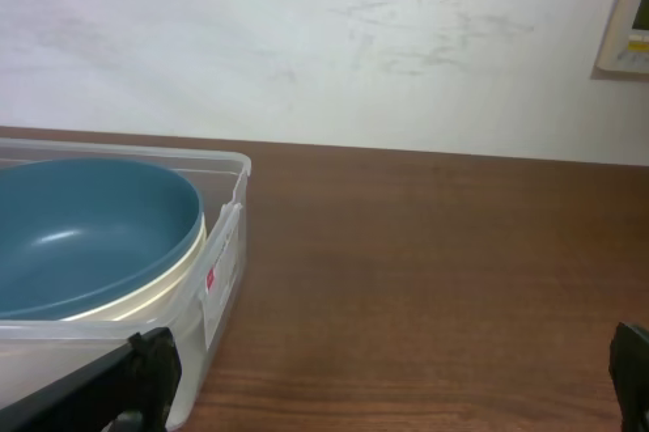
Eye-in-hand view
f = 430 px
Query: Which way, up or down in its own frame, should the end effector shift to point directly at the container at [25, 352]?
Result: down
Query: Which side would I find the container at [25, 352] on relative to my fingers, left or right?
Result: left
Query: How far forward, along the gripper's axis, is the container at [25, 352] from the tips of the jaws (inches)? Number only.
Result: 2.8
